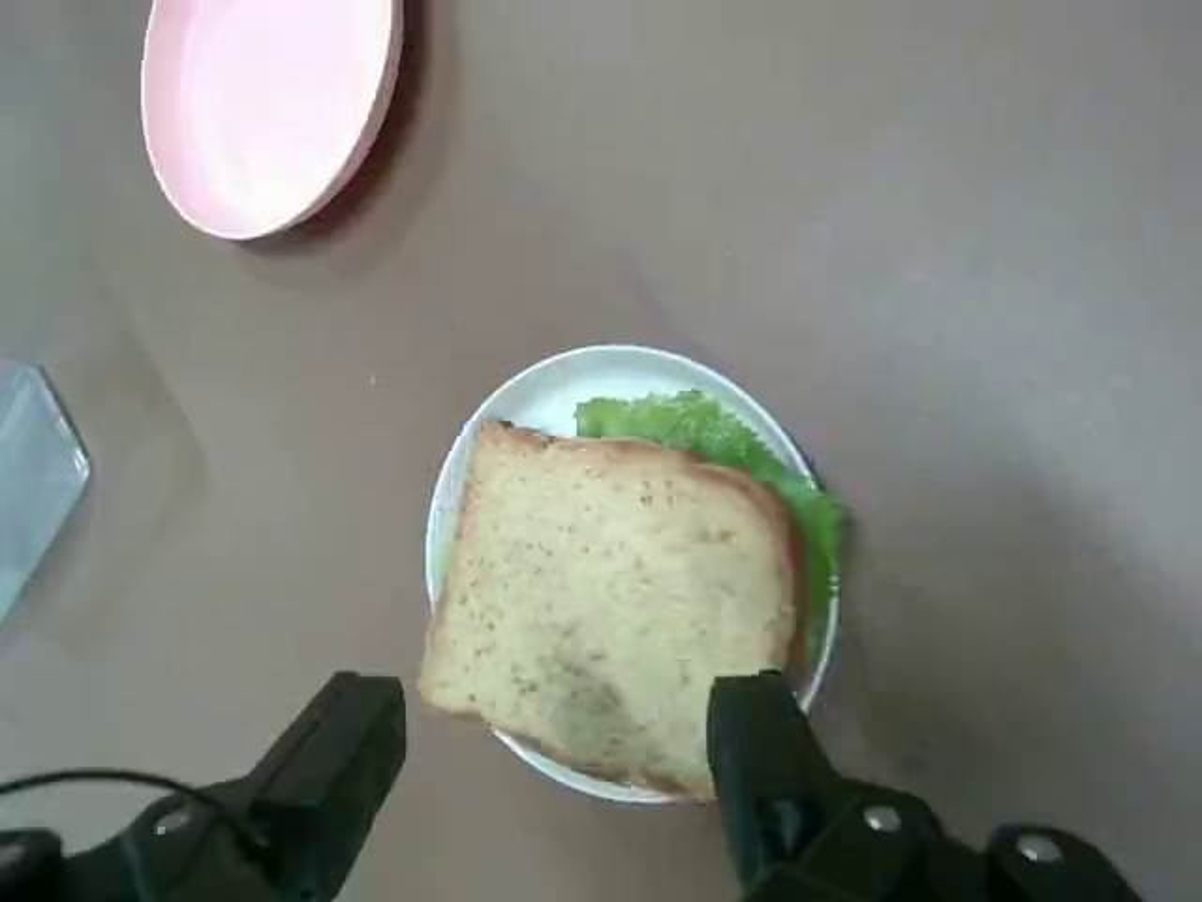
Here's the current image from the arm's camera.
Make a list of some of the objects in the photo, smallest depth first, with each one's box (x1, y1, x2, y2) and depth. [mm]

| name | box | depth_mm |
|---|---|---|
| bread slice | [419, 421, 800, 799] | 243 |
| green lettuce leaf | [575, 389, 843, 665] | 278 |
| white round plate | [424, 346, 838, 804] | 317 |
| pink oval plate | [141, 0, 404, 241] | 416 |
| clear plastic container | [0, 359, 92, 616] | 529 |

